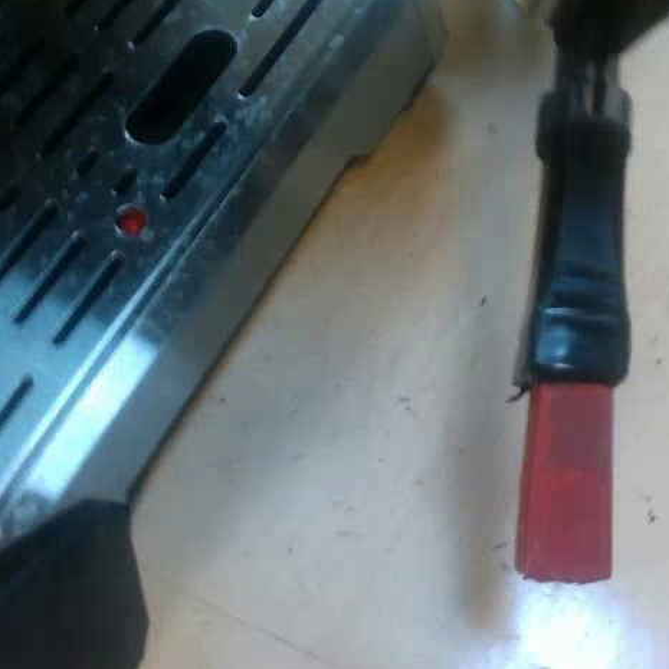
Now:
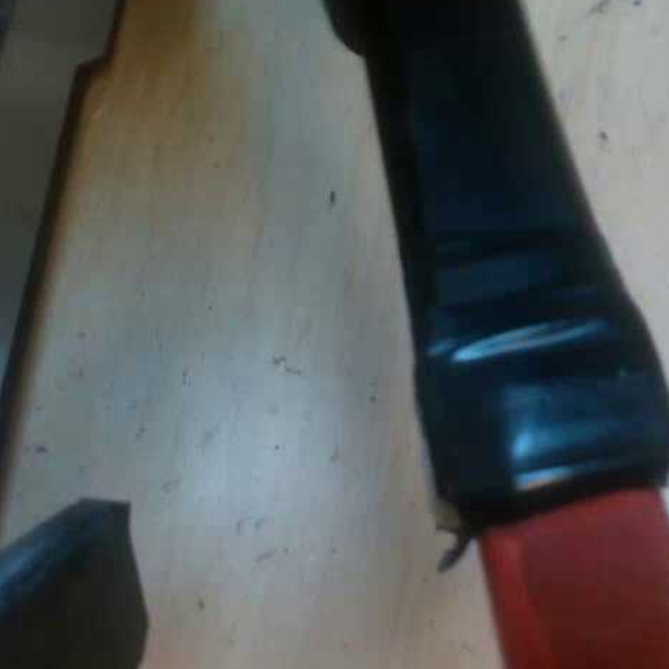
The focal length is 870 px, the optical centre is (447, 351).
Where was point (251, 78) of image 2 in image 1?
[458, 203]
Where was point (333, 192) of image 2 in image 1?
[485, 297]
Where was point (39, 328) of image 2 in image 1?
[252, 319]
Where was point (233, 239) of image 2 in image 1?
[404, 306]
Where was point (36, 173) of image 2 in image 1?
[299, 217]
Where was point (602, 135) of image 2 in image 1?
out of view
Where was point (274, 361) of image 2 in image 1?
[400, 399]
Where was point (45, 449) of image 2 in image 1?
[225, 401]
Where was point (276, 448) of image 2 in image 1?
[380, 460]
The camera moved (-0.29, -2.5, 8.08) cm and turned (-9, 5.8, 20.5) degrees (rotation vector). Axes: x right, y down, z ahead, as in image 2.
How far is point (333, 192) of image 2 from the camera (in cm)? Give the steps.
Match in image 1: (485, 297)
Lens distortion: small
Without the rotation = (485, 297) rotated by (9, -5.8, -20.5) degrees = (352, 166)
Parallax in y = 166 - 192 = -26 px
Pixels from centre = 166 - 351 = -185 px
Depth = (focal length * move down - pixels from centre * move ahead) / parallax = (870 * (-2.5) - (-185) * 8.08) / (-26) = (-2175 - (-1494.8)) / (-26) = -680.2 / (-26) = 26.2 cm
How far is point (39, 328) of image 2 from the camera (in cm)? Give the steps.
Match in image 1: (252, 319)
Lens distortion: small
Without the rotation = (252, 319) rotated by (9, -5.8, -20.5) degrees = (132, 270)
Parallax in x = 132 - 39 = 93 px
Pixels from centre = 132 - 447 = -315 px
Depth = (focal length * move right - pixels from centre * move ahead) / parallax = (870 * (-0.29) - (-315) * 8.08) / 93 = (-252.3 - (-2545.2)) / 93 = 2292.9 / 93 = 24.7 cm
